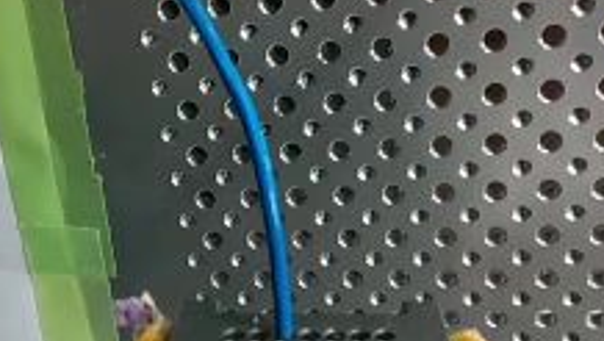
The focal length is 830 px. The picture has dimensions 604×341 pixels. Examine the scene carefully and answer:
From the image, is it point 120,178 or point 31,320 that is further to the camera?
point 31,320

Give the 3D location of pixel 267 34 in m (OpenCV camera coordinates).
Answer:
(-0.013, -0.051, 0.318)

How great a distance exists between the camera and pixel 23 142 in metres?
0.356

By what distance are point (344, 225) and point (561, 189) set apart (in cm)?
8.7

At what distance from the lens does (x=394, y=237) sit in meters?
0.349

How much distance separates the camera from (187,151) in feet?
1.130

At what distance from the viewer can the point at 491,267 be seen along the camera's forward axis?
342 millimetres

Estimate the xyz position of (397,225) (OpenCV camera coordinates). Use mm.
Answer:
(39, 23, 342)

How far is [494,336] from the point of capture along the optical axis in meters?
0.356

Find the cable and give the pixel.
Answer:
(267,195)

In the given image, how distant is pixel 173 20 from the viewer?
1.063 ft

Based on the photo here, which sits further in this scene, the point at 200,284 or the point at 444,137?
the point at 200,284

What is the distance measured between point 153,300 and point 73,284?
1.56 inches

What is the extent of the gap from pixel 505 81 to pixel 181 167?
135mm

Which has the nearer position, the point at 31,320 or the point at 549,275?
the point at 549,275

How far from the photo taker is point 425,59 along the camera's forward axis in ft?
1.022

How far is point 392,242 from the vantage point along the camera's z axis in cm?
34.8

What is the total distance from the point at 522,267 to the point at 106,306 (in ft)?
0.619
